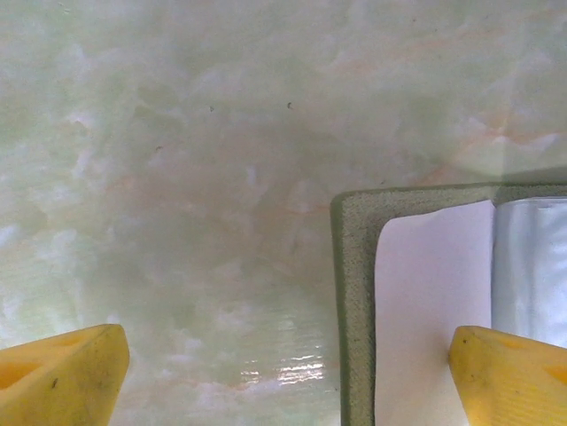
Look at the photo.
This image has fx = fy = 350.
Between the surface at (113, 270) and the surface at (563, 295), the one more in the foreground is the surface at (563, 295).
From where the picture was taken, the surface at (61, 257) is about 138 mm away.
The distance from the camera to the surface at (255, 319) is 134 mm.
The range from the camera to the surface at (11, 164) is 136 mm.
